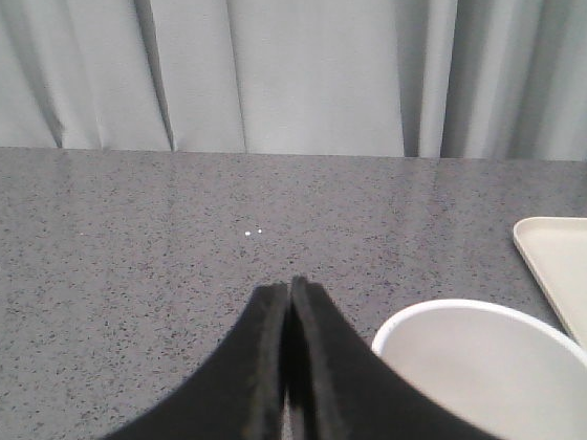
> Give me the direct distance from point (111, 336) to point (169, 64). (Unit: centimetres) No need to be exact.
I get 31 cm.
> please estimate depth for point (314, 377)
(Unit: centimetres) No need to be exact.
Depth: 8 cm.
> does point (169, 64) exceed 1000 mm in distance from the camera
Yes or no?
No
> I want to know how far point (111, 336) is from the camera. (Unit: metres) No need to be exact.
That's 0.34 m.
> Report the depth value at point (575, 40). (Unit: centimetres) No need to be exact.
Around 54 cm.
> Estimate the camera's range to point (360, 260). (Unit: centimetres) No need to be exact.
That's 42 cm.
